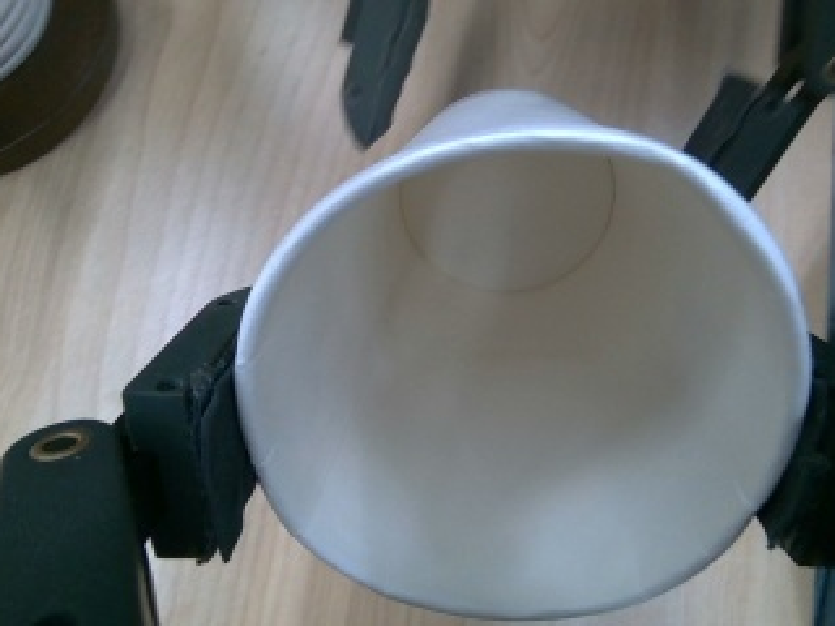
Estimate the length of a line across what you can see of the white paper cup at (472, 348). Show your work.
Real size: about 6.9 cm
Opposite edges: (266, 265), (779, 473)
Size in the image = sqrt((779 - 266)^2 + (473 - 265)^2) = 554 px
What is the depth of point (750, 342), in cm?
7.4
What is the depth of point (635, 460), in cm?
8.9
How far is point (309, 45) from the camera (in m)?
0.197
